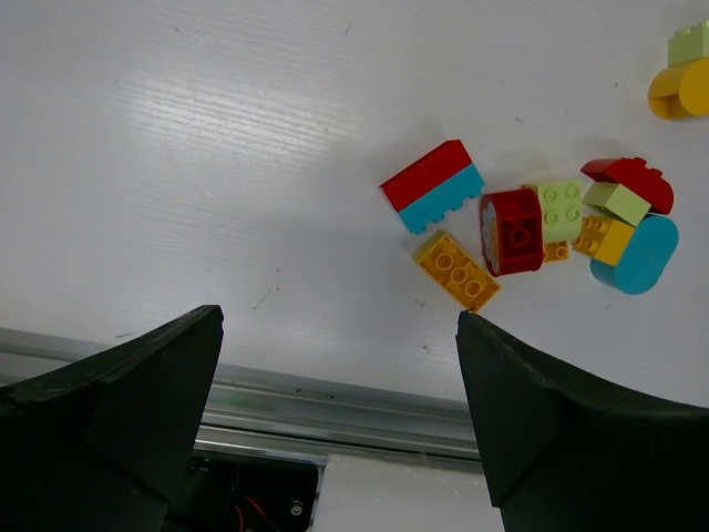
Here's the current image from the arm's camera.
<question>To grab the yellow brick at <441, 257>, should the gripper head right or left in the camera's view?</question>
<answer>right</answer>
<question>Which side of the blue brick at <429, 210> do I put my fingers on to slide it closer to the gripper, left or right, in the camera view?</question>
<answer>right</answer>
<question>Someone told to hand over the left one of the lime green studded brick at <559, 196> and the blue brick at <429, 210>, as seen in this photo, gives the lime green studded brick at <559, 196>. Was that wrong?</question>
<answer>yes</answer>
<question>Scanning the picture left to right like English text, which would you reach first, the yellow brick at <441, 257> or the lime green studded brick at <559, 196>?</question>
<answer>the yellow brick</answer>
